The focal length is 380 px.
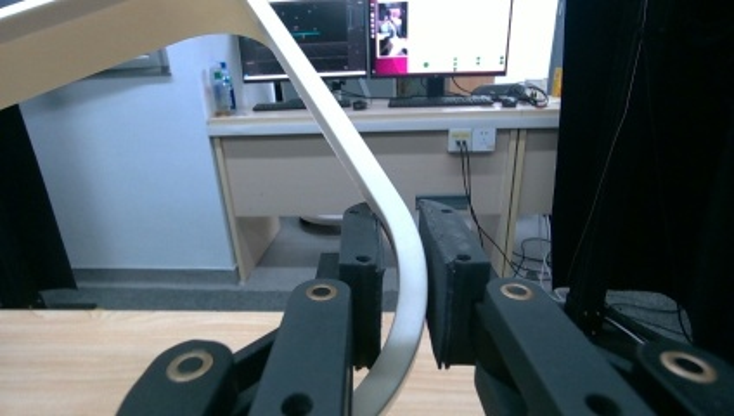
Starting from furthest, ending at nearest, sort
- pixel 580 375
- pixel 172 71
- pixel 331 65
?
pixel 331 65, pixel 172 71, pixel 580 375

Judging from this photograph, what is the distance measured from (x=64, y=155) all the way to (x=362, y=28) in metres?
1.357

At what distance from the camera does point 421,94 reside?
2039mm

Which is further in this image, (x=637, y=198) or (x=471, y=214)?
(x=471, y=214)

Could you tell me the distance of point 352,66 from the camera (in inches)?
66.81

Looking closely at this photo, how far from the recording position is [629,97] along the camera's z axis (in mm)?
973

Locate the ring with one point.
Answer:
[347,148]

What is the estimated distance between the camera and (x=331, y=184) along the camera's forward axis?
1.515m

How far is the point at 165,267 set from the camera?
1705 millimetres

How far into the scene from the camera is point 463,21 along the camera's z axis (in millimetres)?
1551

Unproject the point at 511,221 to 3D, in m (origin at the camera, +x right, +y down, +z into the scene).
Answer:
(0.580, 0.052, 1.494)

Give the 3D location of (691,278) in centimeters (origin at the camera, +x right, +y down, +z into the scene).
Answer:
(96.2, 20.8, 110.1)

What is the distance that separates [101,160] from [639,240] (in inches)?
78.00

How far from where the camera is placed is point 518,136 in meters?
1.364

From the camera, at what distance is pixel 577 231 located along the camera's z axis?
1185 millimetres

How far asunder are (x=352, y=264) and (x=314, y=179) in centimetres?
145.7

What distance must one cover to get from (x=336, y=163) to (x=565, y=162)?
2.615ft

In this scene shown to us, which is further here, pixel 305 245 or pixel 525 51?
pixel 525 51
